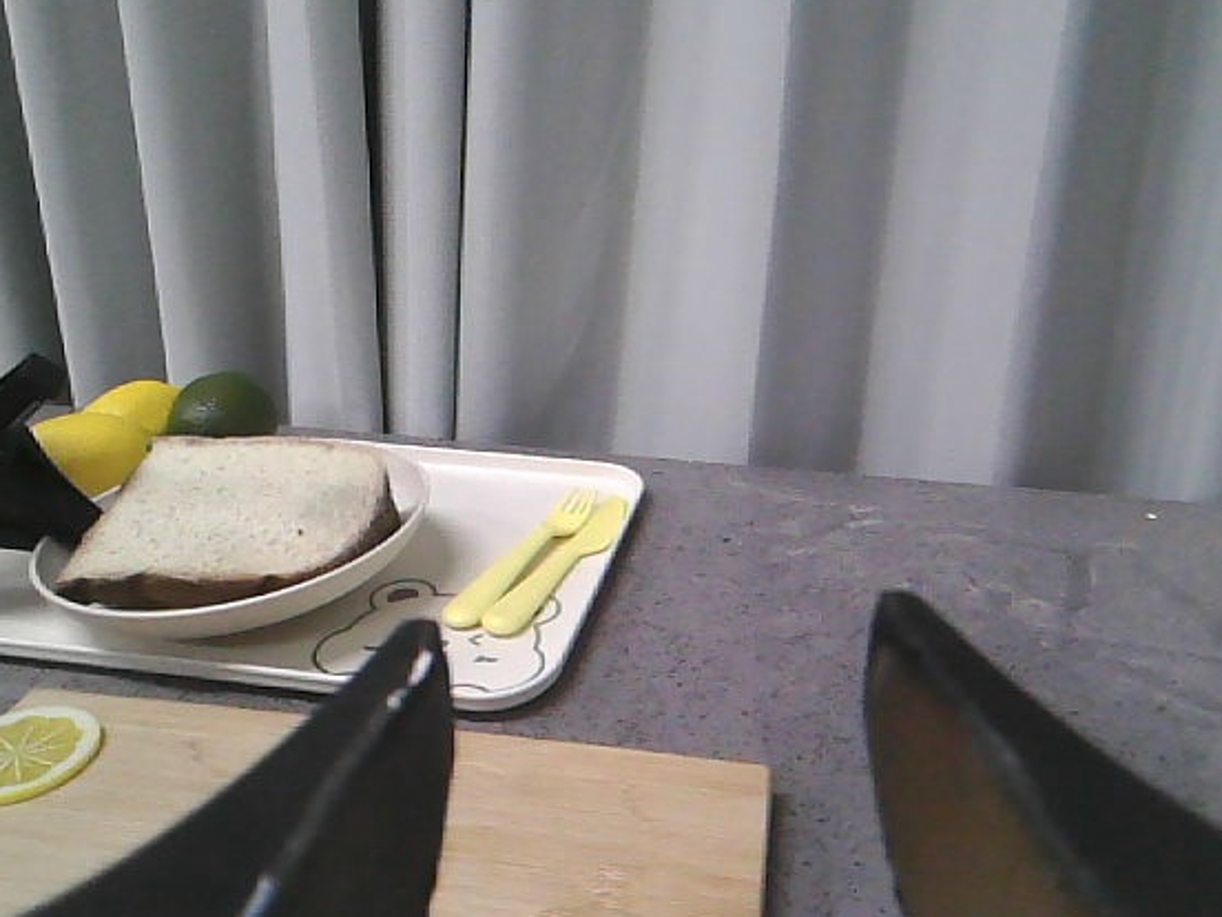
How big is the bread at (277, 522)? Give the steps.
Actual size ≈ 15.1 cm
Edges: (98, 522), (399, 522)
Size in pixels = 399 - 98 = 301 px
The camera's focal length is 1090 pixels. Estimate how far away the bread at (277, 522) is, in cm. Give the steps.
Distance = focal length · actual size / size in pixels = 1090 · 15.1 / 301 = 54.7 cm
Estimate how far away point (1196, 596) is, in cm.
60.8
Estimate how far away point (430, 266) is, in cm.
76.9
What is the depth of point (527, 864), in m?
0.391
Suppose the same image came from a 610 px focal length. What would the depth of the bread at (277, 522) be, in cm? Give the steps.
Distance = focal length · actual size / size in pixels = 610 · 15.1 / 301 = 30.6 cm
